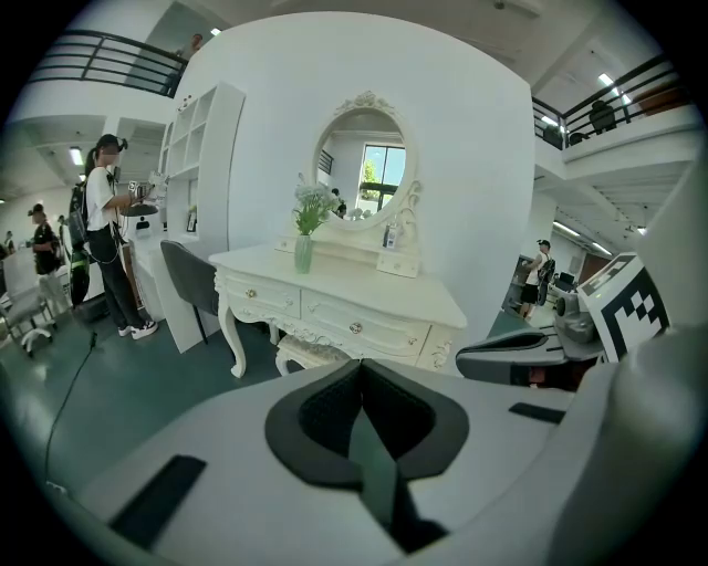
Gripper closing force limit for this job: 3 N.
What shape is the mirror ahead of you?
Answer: The mirror is oval.
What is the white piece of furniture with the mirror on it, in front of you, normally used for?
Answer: It is a dressing table, normally used for sitting at to do make-up or hair.
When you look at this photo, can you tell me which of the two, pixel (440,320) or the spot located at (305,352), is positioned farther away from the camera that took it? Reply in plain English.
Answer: Of pixel (440,320) and the spot located at (305,352), the one with the larger depth is the spot located at (305,352).
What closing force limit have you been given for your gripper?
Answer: My gripper's closing force limit is 3 N.
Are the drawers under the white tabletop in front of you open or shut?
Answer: Shut.
